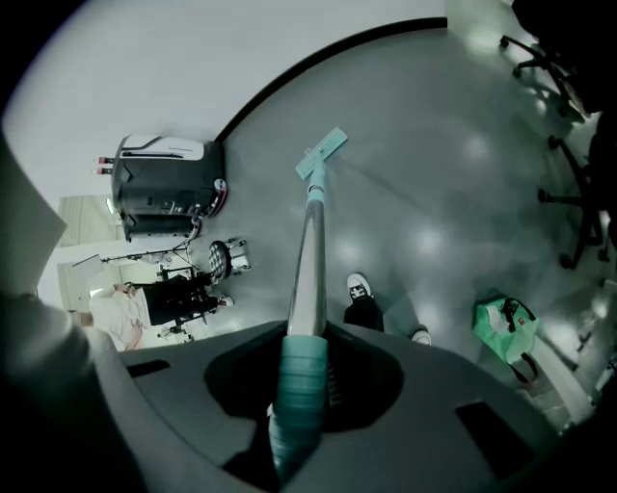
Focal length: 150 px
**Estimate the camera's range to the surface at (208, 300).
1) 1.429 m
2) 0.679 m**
1)

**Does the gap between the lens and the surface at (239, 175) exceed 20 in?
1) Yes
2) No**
1)

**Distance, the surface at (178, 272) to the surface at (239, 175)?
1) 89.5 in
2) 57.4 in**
1)

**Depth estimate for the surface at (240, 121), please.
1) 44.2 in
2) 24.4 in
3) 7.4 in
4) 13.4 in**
1)

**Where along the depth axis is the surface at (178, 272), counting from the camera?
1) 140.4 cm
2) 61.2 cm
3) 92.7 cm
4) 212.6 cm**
4)

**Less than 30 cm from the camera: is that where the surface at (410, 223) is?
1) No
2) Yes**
1)

